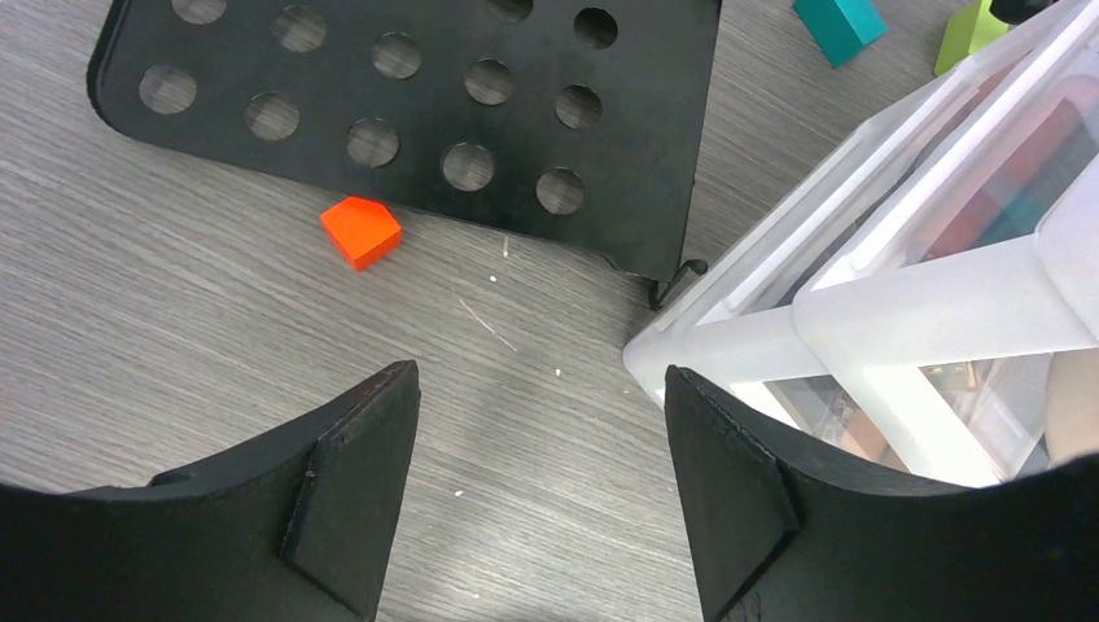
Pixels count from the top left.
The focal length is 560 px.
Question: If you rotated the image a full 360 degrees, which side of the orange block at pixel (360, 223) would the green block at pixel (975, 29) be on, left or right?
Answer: right

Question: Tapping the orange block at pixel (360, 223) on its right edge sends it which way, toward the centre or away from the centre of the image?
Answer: away from the centre

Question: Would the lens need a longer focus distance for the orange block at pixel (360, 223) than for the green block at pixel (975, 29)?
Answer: no

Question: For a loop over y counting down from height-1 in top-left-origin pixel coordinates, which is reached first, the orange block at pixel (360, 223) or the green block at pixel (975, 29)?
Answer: the orange block

